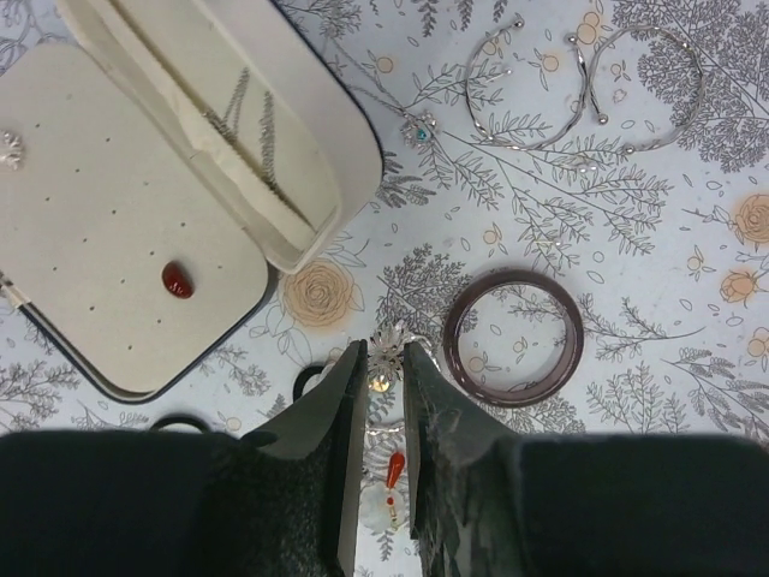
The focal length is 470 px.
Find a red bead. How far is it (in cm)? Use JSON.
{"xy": [178, 280], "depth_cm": 22.0}
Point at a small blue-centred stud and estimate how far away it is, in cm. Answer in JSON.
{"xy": [419, 128], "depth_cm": 25.1}
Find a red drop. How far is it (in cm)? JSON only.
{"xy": [394, 467], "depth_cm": 26.8}
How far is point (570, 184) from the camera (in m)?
0.256
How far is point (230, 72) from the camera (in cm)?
16.4
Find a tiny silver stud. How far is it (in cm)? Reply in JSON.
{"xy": [10, 149], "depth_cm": 21.3}
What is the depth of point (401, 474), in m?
0.273
